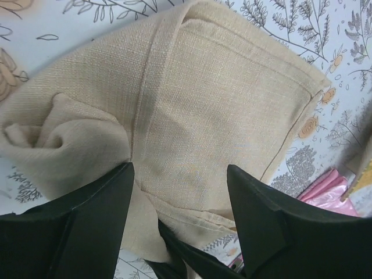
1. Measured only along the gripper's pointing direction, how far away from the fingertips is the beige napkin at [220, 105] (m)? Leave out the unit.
0.049
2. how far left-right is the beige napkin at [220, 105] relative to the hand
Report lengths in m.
right: 0.031
